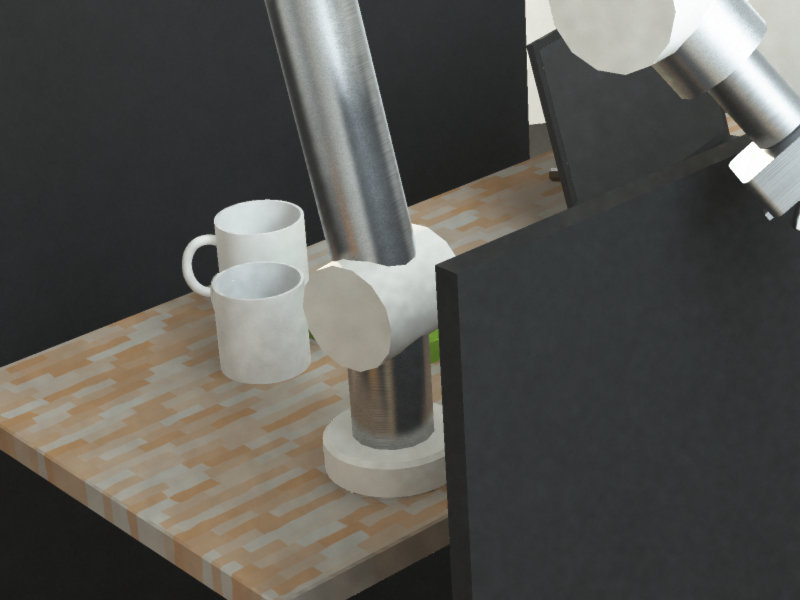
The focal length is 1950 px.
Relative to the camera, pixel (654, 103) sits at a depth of 2.18 m.
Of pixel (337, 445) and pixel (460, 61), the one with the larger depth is pixel (460, 61).
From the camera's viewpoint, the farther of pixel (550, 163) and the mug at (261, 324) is pixel (550, 163).
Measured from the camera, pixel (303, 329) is 1.84 m away.
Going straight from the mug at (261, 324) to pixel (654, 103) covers 0.61 m.
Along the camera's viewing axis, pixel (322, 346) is 1.61 m out.
